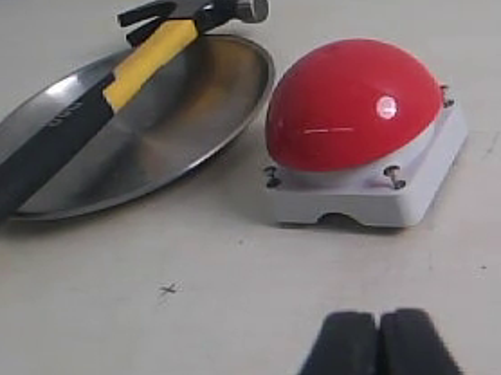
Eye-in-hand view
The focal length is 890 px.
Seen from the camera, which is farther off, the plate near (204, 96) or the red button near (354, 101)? The plate
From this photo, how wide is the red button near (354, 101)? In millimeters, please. 86 mm
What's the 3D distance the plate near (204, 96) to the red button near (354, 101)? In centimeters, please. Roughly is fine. 21 cm
